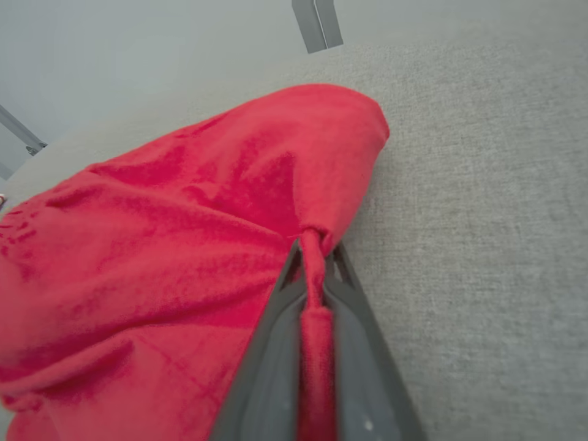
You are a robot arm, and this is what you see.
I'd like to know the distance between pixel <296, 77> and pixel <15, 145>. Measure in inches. 48.1 inches.
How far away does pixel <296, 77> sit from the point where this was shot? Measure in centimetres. 25.7 centimetres.
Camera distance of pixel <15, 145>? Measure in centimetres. 101.3 centimetres.
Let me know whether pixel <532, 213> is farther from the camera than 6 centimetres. Yes.
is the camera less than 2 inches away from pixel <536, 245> No.
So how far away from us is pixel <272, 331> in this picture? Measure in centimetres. 6.7 centimetres.
